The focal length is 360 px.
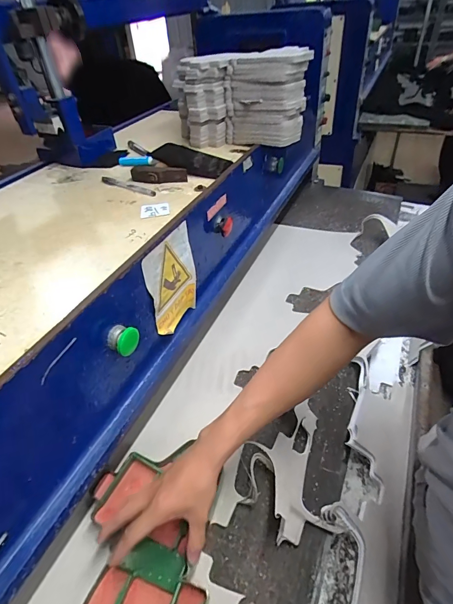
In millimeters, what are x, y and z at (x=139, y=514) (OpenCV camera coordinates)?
(-109, 267, 445)

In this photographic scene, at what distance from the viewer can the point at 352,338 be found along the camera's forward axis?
42.9cm

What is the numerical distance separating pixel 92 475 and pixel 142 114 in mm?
992

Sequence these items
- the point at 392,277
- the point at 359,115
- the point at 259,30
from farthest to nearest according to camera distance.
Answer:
the point at 359,115
the point at 259,30
the point at 392,277

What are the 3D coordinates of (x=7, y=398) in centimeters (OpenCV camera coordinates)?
(-21.4, 9.5, 34.8)

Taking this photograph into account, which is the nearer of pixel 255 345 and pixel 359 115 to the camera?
pixel 255 345

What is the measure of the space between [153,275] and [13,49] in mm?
496

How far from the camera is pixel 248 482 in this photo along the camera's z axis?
55.8 cm

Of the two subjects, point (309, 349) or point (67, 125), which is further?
point (67, 125)

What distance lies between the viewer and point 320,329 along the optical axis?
17.37 inches

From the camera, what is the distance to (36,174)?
763 millimetres

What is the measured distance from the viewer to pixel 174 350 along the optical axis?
0.619 m

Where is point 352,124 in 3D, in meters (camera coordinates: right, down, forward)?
(0.631, -0.886, 1.773)

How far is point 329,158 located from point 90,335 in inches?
64.03

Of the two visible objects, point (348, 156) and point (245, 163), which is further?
point (348, 156)

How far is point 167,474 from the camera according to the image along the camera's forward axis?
1.494 ft

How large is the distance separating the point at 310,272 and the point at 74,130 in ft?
2.151

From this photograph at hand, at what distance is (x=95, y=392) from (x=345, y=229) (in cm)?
87.9

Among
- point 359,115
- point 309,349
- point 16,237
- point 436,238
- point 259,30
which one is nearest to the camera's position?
point 436,238

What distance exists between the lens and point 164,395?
67.2 cm

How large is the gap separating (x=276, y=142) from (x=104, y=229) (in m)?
0.430

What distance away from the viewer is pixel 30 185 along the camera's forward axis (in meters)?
0.729

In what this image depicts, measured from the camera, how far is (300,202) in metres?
1.225
